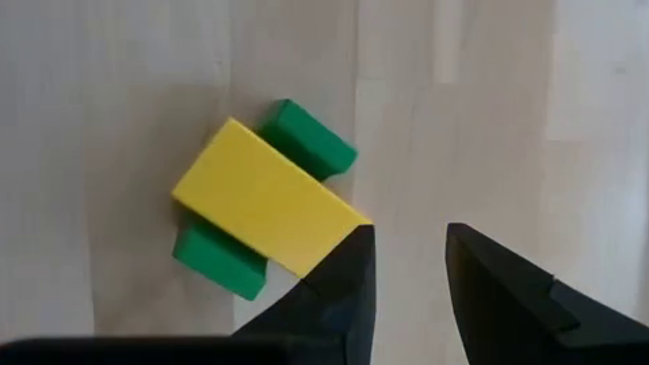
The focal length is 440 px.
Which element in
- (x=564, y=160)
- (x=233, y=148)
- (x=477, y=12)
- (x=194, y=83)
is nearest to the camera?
(x=233, y=148)

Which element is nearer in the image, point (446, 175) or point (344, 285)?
point (344, 285)

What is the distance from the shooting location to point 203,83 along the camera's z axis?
160 millimetres

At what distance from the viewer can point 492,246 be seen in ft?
0.284

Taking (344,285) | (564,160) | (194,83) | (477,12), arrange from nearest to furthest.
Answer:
1. (344,285)
2. (194,83)
3. (477,12)
4. (564,160)

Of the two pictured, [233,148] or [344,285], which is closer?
[344,285]

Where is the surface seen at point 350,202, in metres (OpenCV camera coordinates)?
(0.011, 0.008, 0.180)

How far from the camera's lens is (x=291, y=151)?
14.4 cm

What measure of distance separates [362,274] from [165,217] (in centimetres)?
10.7

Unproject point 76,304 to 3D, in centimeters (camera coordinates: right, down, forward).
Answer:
(-8.6, 4.2, 16.0)

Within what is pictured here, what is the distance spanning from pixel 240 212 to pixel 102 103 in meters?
0.062

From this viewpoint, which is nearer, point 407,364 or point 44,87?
point 44,87

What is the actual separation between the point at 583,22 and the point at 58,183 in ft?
0.751

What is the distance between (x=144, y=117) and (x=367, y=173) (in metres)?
0.085

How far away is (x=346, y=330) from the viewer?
0.202 ft

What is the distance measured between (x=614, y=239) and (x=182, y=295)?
214 millimetres

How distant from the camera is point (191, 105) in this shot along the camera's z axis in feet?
0.524

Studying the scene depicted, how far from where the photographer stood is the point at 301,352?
40 mm

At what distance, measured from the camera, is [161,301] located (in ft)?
0.548

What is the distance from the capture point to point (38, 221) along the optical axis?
153 millimetres

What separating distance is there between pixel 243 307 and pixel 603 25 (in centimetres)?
21.0

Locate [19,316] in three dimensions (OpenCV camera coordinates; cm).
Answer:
(-10.2, 4.5, 15.6)

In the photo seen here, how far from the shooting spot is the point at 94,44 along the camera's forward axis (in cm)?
15.0
